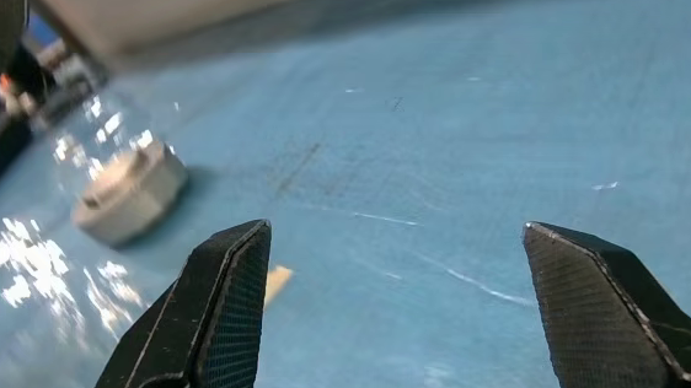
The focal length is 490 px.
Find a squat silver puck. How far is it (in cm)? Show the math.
Location: (133, 193)
Endpoints: (90, 235), (172, 152)
Size in pixels = sqrt((172 - 90)**2 + (235 - 152)**2) = 117 px
Actual size ~ 9.1 cm
Distance from the camera = focal length * actual size / size in pixels = 490 * 9.1 / 117 = 38.1 cm
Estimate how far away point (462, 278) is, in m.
0.211
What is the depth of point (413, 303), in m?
0.213
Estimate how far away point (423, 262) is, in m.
0.228
